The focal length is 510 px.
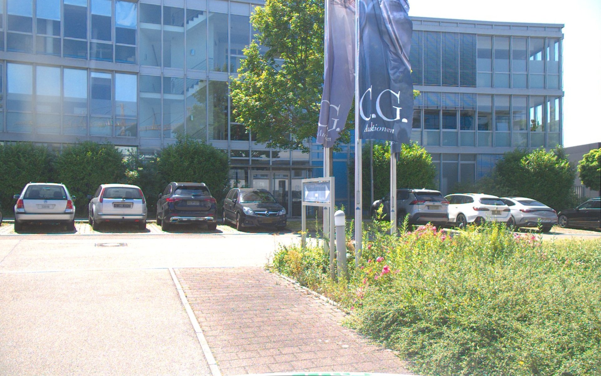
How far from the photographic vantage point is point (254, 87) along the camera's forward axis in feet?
72.7

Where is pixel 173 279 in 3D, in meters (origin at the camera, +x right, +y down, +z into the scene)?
(-2.20, 1.51, 8.44)

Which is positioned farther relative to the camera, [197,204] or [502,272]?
[197,204]

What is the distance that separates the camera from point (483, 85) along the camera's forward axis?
3237 centimetres

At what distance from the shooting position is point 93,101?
2563cm

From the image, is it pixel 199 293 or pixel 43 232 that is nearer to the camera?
pixel 199 293

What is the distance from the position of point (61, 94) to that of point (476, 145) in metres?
24.0

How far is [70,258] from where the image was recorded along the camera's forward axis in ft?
35.5

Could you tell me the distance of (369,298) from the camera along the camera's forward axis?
566 centimetres

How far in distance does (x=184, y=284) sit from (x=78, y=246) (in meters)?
6.34

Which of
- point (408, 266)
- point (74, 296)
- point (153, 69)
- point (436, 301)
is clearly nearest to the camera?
point (436, 301)

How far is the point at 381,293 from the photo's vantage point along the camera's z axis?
550 cm

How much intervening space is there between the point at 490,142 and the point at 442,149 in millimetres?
3430

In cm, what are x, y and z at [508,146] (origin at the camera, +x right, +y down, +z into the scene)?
(1298, -231, 3224)

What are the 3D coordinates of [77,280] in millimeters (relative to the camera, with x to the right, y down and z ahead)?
(-3660, 1464, 8106)

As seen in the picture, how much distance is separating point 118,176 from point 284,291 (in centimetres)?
1688

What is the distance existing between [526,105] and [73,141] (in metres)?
27.0

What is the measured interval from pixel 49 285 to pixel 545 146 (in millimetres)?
31922

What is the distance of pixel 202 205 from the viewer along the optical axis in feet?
56.9

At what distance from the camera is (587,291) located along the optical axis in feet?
13.5

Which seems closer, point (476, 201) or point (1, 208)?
point (1, 208)

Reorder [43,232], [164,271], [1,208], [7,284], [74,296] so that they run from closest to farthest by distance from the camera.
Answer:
[74,296], [7,284], [164,271], [43,232], [1,208]

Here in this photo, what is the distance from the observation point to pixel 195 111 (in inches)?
1149
